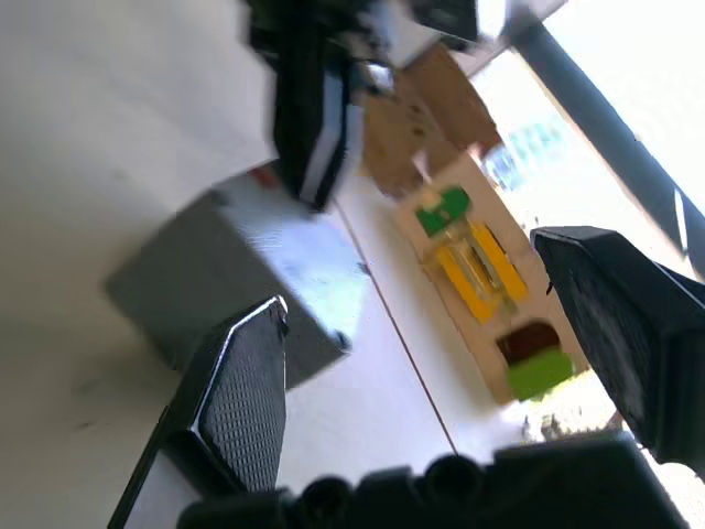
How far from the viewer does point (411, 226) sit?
522 millimetres

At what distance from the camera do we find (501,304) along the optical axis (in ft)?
1.534

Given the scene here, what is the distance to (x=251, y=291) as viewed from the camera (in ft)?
0.439

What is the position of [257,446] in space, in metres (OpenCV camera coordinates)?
(-0.016, 0.032, 0.074)

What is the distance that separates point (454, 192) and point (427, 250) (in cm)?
7.4

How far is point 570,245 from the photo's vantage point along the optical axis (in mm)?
81

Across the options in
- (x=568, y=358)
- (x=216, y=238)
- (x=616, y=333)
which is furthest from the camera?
(x=568, y=358)

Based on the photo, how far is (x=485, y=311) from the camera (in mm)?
475

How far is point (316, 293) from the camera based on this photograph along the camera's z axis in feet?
0.477

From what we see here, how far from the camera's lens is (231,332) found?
0.261 ft

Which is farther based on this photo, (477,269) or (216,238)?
(477,269)

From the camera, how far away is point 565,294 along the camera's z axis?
88 mm

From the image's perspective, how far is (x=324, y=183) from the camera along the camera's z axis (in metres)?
0.169

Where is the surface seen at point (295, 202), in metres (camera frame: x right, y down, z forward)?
(-0.022, -0.023, 0.168)

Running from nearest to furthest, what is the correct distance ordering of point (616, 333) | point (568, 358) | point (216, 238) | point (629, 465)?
point (629, 465) → point (616, 333) → point (216, 238) → point (568, 358)

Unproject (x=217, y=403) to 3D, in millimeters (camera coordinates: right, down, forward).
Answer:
(-21, 22, 66)

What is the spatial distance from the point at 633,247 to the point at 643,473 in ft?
0.134

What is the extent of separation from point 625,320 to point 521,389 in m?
0.420

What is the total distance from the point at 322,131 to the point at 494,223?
1.211ft

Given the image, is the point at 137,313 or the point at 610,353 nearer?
the point at 610,353

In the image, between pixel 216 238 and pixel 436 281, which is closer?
pixel 216 238

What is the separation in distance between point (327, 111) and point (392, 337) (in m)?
0.219
